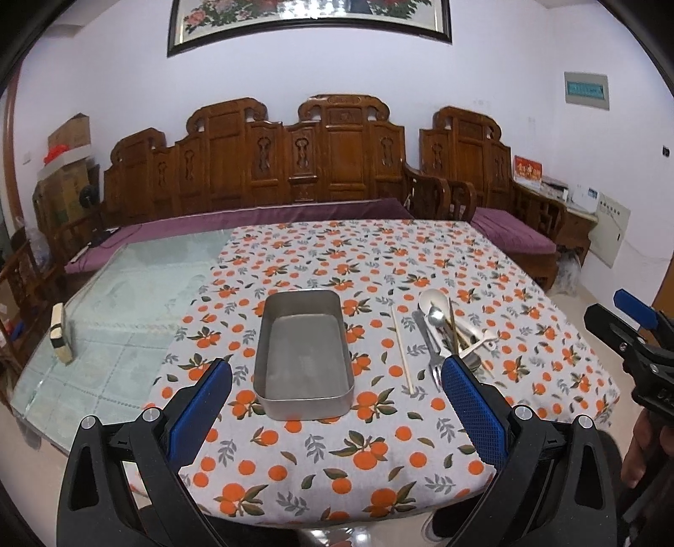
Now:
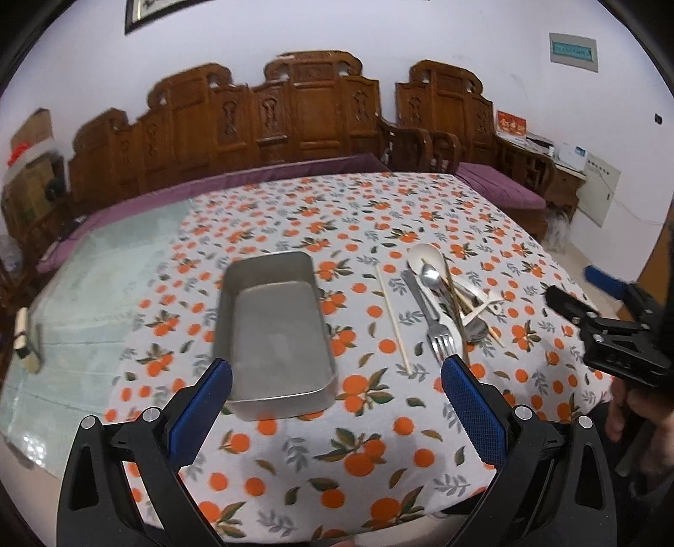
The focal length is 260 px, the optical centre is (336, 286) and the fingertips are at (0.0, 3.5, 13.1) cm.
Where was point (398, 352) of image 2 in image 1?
[404, 376]
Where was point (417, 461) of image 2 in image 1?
[412, 462]
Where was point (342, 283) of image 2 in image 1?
[362, 318]
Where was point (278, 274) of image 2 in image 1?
[310, 307]
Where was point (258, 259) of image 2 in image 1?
[293, 294]
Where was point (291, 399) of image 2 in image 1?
[312, 403]
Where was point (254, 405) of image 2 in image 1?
[282, 407]
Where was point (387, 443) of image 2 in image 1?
[389, 445]
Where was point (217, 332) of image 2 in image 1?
[255, 350]
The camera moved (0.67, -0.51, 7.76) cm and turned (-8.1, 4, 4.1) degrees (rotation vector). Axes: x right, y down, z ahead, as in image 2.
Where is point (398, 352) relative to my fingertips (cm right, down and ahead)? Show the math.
Same point in image 1: (404, 376)
Lens distortion: too large to triangulate
Depth by eye ≈ 29.5 cm
Right of the camera ≈ 7.3 cm
Down from the camera ≈ 7.9 cm
Offset = (right, down, depth) - fingertips = (7.3, 7.9, 29.5) - (0.0, 3.5, 13.1) = (7.3, 4.4, 16.4) cm
Between the fingers? no
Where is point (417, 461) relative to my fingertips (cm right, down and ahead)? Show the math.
Same point in image 1: (412, 462)
Lens distortion: large, but it has little effect on this depth
With the camera's turn undone = (412, 462) rotated by (8.1, -4, -4.1) degrees = (398, 406)
Shift in y = 406 - 461 = -55 px
Pixels from centre = 406 - 286 = 120 px
Depth = (focal length * move down - pixels from centre * move ahead) / shift = (260 * (-0.51) - 120 * 7.76) / (-55) = (-132.6 - 931.2) / (-55) = -1063.8 / (-55) = 19.3 cm
Right of the camera ≈ 7.5 cm
Down from the camera ≈ 16.4 cm
Offset = (right, down, depth) - fingertips = (7.5, 16.4, 19.3) - (0.0, 3.5, 13.1) = (7.5, 12.9, 6.2) cm
Between the fingers? no
